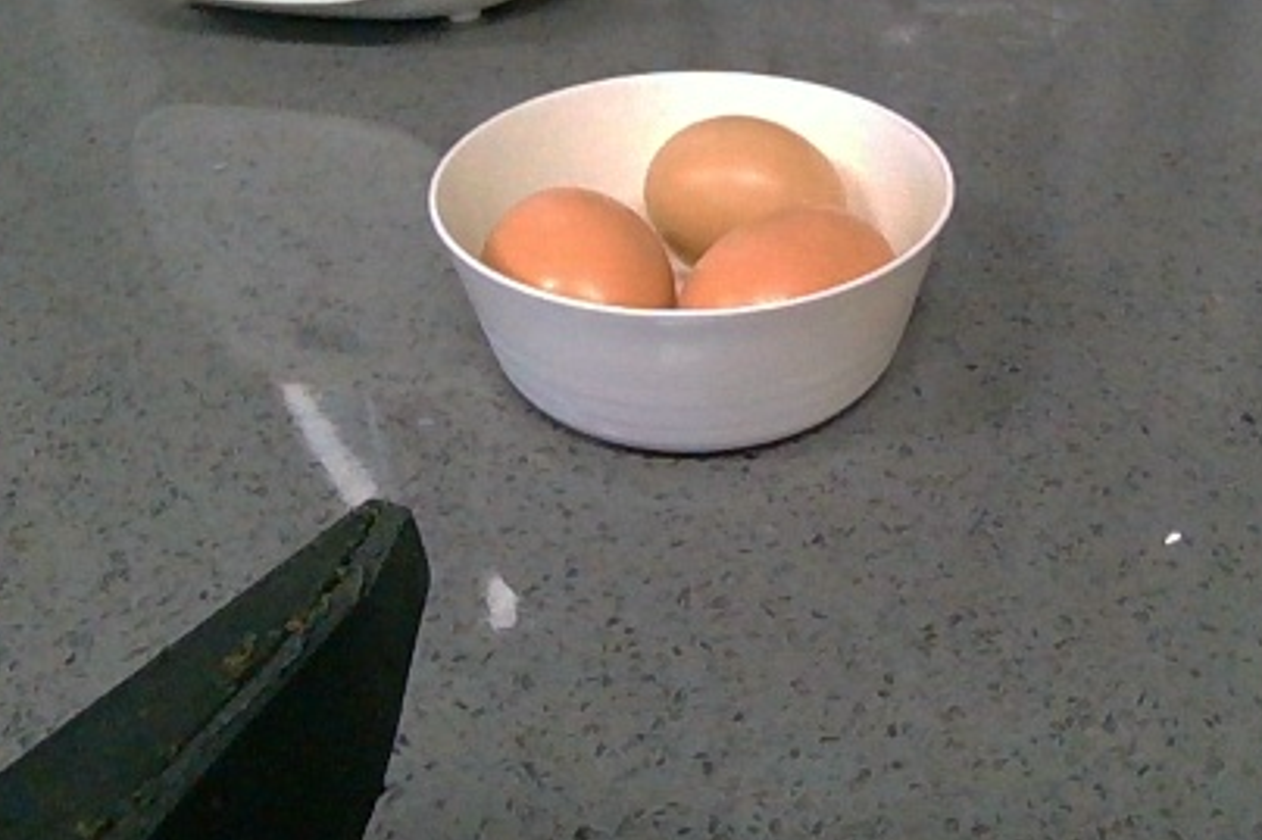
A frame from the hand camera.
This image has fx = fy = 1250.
The white bowl has a width of 3.8 inches.
The brown egg at x=576, y=245 sits 10.6 inches from the camera.
